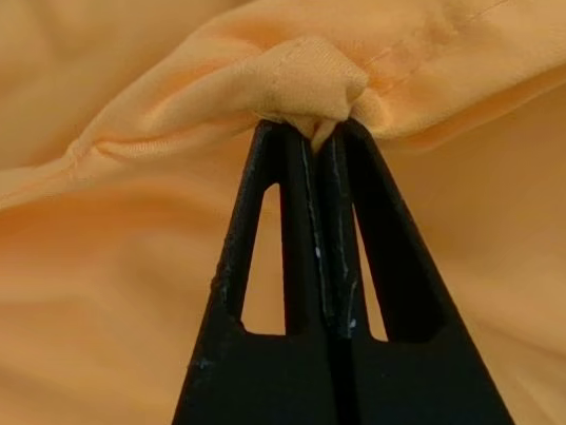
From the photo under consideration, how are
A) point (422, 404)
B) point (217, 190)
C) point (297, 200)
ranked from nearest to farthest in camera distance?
point (422, 404) → point (297, 200) → point (217, 190)

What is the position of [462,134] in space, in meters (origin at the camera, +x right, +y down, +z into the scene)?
(0.040, -0.018, 0.154)

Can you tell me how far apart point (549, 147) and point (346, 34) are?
5.6 cm

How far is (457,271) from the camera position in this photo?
0.155 meters

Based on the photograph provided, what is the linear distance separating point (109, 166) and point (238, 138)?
0.089ft

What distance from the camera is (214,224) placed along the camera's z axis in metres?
0.152

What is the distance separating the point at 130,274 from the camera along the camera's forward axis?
156 mm

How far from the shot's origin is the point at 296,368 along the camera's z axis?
83 mm

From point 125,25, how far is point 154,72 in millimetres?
24

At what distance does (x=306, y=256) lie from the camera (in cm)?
9.9

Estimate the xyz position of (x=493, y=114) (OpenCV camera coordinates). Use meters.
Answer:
(0.046, -0.022, 0.150)

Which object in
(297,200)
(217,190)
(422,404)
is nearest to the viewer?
(422,404)

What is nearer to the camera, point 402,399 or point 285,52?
point 402,399

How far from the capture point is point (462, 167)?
157mm

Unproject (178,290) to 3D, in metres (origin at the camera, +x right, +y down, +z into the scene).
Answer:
(-0.024, 0.018, 0.157)

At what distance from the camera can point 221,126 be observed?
0.129m

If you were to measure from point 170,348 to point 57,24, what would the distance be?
0.256 feet

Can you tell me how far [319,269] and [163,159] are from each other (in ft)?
0.164

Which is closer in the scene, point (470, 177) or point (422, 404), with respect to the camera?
point (422, 404)

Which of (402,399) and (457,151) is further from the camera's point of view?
(457,151)

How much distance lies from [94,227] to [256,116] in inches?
2.04

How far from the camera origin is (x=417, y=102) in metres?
0.130

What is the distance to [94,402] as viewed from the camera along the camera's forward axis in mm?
164
